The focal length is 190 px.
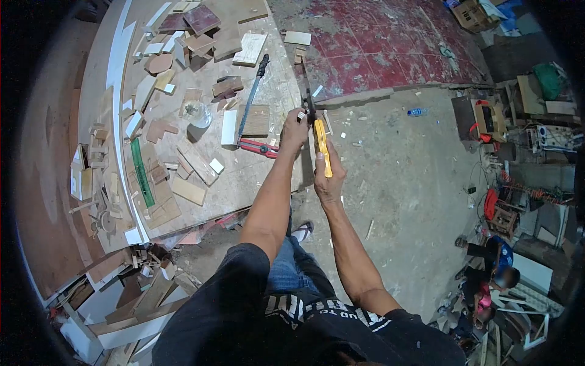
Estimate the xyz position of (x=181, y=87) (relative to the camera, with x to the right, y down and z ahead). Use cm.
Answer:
(-41.0, -34.7, 46.8)

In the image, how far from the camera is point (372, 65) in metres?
1.09

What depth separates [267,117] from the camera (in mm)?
521

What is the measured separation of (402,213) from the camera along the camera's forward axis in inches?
56.59

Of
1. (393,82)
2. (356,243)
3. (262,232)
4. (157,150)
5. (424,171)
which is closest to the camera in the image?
(262,232)

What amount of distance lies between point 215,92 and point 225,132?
0.14 metres

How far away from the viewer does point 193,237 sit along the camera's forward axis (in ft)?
2.10

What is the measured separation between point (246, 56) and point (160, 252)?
4.865 feet

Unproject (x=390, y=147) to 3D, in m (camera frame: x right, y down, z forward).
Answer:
(0.696, -0.330, 1.342)

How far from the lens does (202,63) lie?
0.47m

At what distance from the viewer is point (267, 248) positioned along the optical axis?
28.9 cm

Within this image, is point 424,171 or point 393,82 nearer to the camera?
point 393,82

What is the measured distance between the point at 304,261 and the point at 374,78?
1.27 m

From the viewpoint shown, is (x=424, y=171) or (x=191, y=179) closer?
(x=191, y=179)

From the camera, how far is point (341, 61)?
1.07m

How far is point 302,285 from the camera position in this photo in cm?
58.1

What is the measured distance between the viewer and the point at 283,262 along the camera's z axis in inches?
26.89

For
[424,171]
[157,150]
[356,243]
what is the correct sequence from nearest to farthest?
1. [356,243]
2. [157,150]
3. [424,171]

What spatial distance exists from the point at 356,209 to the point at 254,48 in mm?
1229

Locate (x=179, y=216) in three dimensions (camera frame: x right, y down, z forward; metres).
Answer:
(-0.418, 0.093, 0.532)

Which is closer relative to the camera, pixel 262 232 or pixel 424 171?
pixel 262 232

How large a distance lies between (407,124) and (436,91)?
1.709 feet

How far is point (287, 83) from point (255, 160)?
26.4 cm
